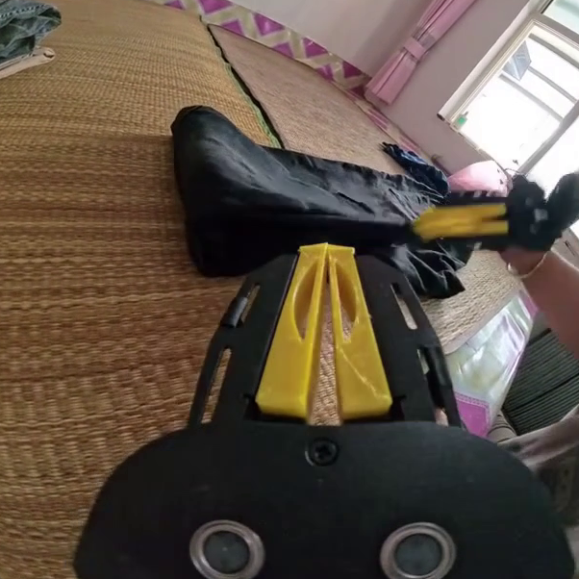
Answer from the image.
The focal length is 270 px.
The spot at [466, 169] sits 1.025m from the camera.
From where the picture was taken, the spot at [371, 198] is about 0.493m away.
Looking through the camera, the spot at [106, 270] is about 0.184m away.
